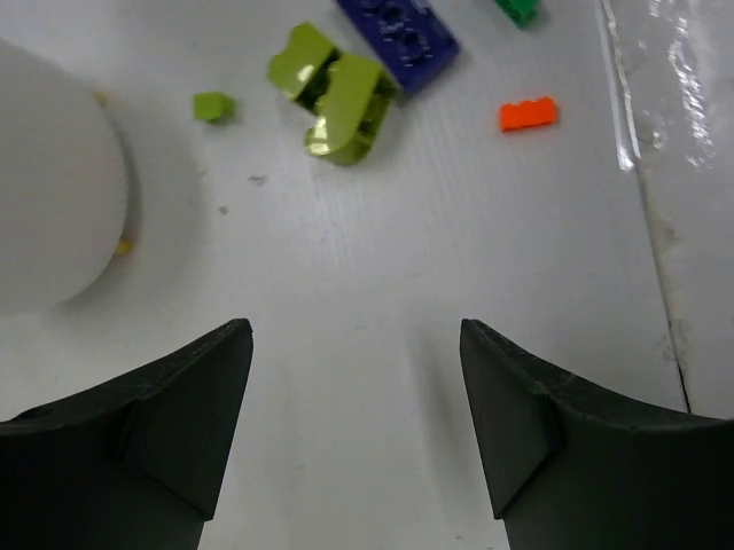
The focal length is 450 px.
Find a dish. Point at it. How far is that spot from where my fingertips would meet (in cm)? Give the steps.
Where the fingertips would meet: at (352, 330), depth ≈ 14.9 cm
Dish: at (57, 205), depth ≈ 20.1 cm
Forward = object depth - fingertip depth = 20.1 - 14.9 = 5.2 cm
Right of the fingertips ≈ -13.6 cm
Down from the fingertips ≈ -5.1 cm
Distance = √(forward² + right² + down²) = √(5.2² + (-13.6)² + (-5.1)²) = 15.4 cm
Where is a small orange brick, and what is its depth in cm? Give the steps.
Position in the image: (528, 112)
Opposite edges: (497, 119), (557, 109)
Apparent size = √((557 - 497)² + (119 - 109)²) = 61 px
Real size ≈ 2.6 cm
Depth = focal length · real size / apparent size = 450 · 2.6 / 61 = 19.2 cm
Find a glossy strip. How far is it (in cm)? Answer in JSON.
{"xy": [625, 128], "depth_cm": 19.5}
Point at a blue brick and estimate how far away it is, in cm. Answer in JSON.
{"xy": [399, 40], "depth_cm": 20.7}
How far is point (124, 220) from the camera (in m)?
0.272
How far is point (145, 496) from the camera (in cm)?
8.2
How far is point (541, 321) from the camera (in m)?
0.213
